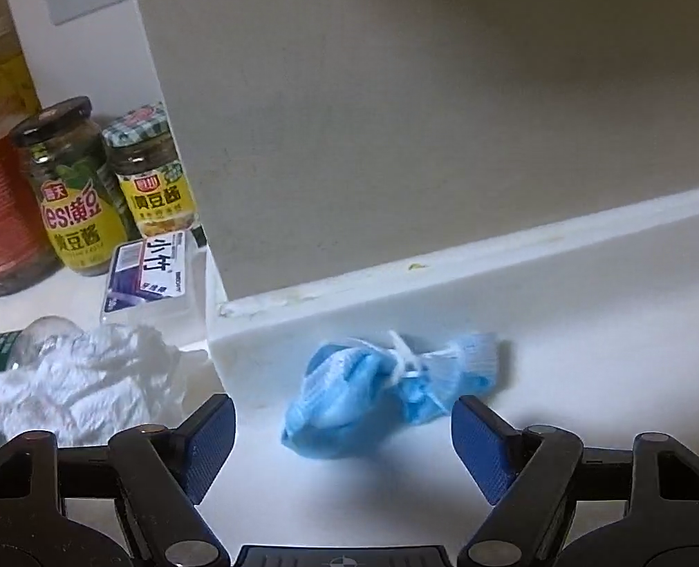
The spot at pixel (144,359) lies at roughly 20 centimeters from the camera.
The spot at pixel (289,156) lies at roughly 18 centimeters from the camera.
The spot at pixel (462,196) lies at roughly 20 centimeters from the camera.
